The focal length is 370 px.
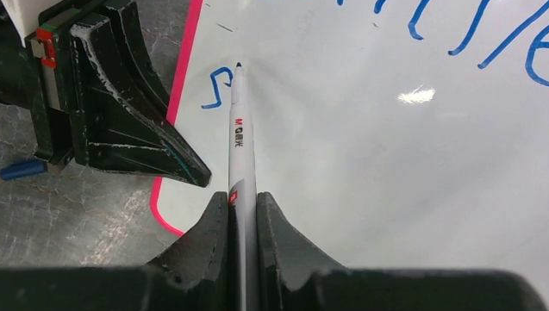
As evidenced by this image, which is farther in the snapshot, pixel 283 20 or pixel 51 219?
pixel 51 219

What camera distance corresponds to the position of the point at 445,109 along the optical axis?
0.614 feet

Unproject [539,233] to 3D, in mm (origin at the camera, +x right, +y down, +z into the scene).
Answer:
(145, 43, 213)

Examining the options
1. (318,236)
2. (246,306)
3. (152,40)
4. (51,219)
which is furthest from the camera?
(152,40)

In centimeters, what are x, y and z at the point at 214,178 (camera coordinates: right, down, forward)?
(-4.2, 1.6, 25.5)

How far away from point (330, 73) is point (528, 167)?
4.29 inches

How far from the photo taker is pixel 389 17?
17.2 centimetres

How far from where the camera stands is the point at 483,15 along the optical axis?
0.532ft

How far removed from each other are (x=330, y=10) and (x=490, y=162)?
0.11 m

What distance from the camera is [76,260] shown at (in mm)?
303

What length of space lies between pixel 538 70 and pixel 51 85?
23.4 cm

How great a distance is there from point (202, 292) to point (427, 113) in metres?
0.16

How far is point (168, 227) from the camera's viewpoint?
29.5 centimetres

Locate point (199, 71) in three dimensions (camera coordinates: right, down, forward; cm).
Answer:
(-4.3, -4.7, 20.9)

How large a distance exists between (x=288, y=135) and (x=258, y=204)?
0.322 ft

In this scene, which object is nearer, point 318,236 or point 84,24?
point 84,24

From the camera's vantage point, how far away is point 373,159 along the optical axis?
0.698 ft

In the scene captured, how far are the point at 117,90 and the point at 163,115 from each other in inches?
1.49

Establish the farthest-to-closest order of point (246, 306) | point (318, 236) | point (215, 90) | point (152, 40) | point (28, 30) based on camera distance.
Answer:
point (152, 40) → point (318, 236) → point (215, 90) → point (28, 30) → point (246, 306)

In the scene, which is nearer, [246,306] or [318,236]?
[246,306]

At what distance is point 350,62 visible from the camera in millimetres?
186

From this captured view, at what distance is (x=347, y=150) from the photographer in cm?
21.4

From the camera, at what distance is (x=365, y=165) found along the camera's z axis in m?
0.22
